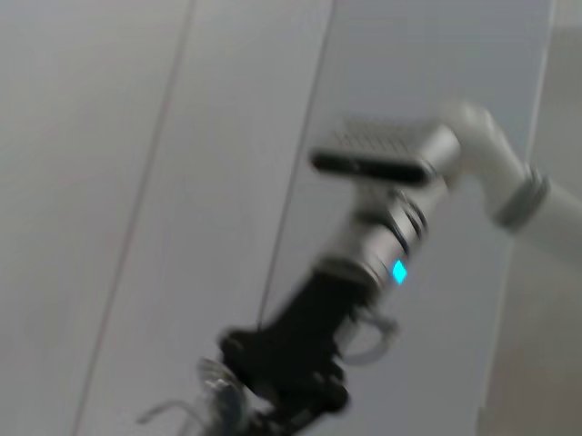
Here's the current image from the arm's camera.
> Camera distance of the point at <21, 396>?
around 55.4 cm
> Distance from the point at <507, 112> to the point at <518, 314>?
around 89.2 cm
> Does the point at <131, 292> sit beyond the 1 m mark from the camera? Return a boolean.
false
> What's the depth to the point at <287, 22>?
around 92.9 cm
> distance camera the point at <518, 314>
around 162.3 cm
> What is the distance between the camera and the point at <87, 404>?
around 64.0 cm
